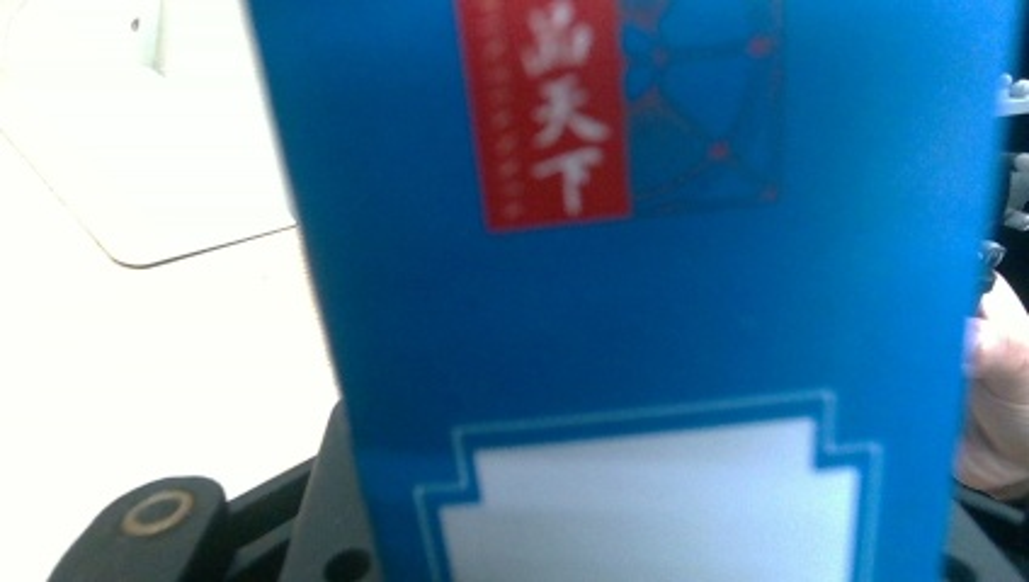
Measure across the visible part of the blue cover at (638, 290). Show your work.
Real size ≈ 5.3 cm
Endpoints: (316, 290), (976, 290)
Size in the image = 976 - 316 = 660 px
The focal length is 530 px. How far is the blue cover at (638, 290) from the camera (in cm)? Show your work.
Distance from the camera = focal length × real size / size in the image = 530 × 5.3 / 660 = 4.3 cm
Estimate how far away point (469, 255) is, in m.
0.041
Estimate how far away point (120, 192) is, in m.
0.236
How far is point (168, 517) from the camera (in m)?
0.061
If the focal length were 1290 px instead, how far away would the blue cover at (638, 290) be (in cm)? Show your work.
Distance from the camera = focal length × real size / size in the image = 1290 × 5.3 / 660 = 10.4 cm
